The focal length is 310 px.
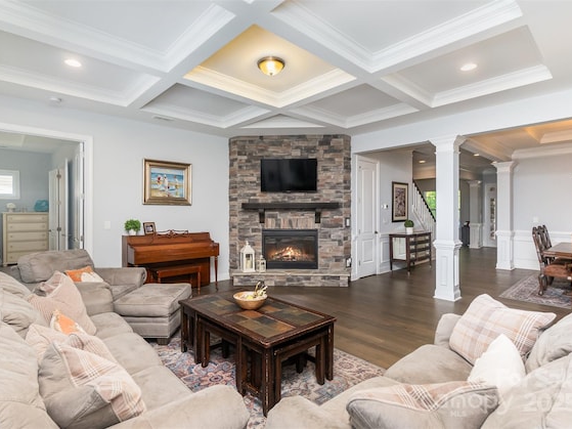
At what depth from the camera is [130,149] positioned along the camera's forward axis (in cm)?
458

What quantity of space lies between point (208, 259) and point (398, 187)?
14.7 ft

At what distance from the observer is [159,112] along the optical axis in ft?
14.1

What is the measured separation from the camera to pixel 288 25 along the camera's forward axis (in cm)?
229

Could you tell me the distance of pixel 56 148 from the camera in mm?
6783

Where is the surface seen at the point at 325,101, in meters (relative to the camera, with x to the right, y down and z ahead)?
(0.54, -1.54, 4.29)

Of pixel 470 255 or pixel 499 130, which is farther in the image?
pixel 470 255

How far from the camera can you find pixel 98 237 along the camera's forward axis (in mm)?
4290

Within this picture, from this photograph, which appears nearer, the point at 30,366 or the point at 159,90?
the point at 30,366

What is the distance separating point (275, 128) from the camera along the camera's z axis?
5114mm

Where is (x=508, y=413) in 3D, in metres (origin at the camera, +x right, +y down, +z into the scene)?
(0.59, 0.53, 0.85)

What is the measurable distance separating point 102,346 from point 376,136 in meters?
5.12

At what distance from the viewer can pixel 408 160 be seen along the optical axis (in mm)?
7375

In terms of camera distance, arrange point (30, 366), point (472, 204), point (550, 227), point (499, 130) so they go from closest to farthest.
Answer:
point (30, 366) → point (499, 130) → point (550, 227) → point (472, 204)

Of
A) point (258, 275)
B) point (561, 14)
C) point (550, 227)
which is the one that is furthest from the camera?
point (550, 227)

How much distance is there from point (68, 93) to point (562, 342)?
4.67 m

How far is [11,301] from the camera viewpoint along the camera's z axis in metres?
1.69

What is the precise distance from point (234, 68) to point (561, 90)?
368 centimetres

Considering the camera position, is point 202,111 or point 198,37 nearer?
point 198,37

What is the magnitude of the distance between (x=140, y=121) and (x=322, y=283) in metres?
3.93

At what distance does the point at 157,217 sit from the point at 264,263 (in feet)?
6.49

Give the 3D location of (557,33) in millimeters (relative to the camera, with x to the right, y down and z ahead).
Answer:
(2089, -1400, 2496)

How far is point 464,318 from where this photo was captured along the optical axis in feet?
6.39
